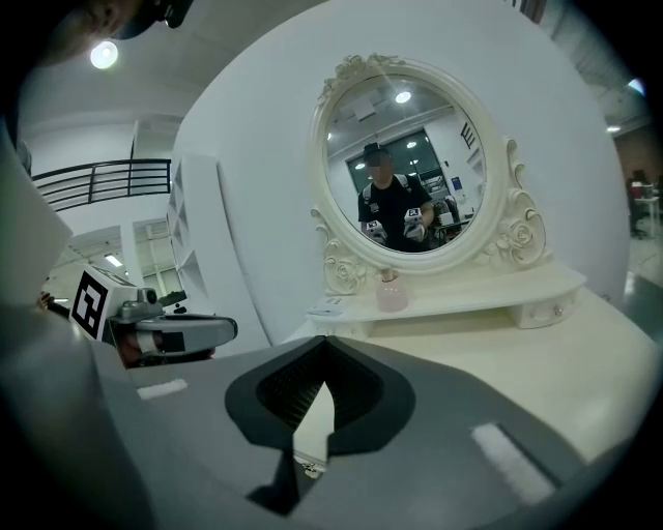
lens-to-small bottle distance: 34.9 centimeters
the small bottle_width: 6.6 centimeters
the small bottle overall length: 10.1 centimeters
